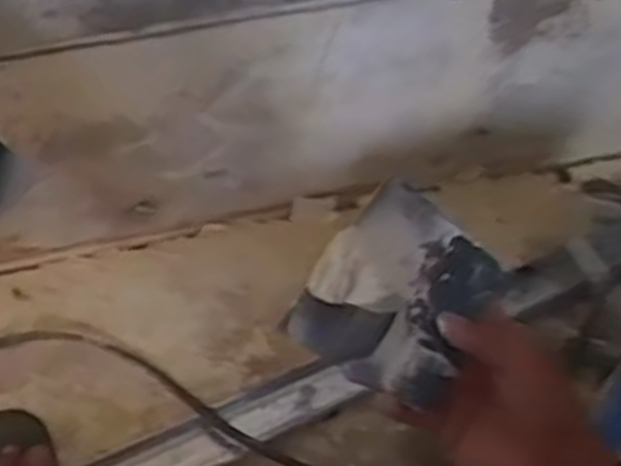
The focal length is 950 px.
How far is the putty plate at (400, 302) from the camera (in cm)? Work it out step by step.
Endpoints: (456, 224), (347, 377)
Actual span ≈ 12.5 cm
Apparent span = sqrt((456 - 347)^2 + (377 - 224)^2) = 188 px
Distance = focal length * actual span / apparent span = 950 * 12.5 / 188 = 63.2 cm
